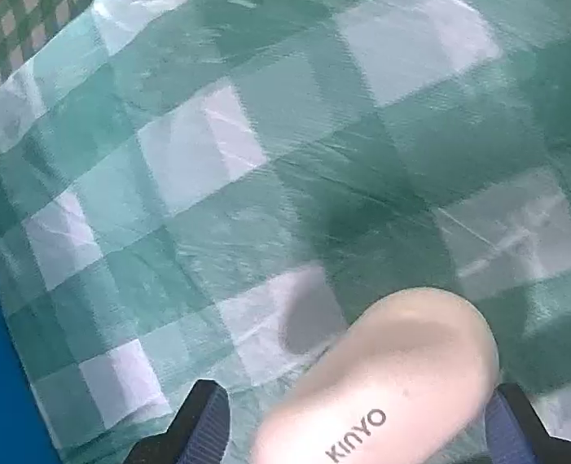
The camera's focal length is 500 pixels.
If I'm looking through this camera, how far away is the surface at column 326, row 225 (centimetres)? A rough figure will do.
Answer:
13 centimetres
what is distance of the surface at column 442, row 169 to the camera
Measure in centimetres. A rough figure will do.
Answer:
12 centimetres
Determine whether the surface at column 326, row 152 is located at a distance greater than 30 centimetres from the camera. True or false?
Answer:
false
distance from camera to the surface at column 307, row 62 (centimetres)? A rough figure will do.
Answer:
13 centimetres
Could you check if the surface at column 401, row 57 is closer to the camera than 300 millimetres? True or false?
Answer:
true
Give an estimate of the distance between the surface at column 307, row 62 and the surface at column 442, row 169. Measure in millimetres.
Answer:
47 millimetres
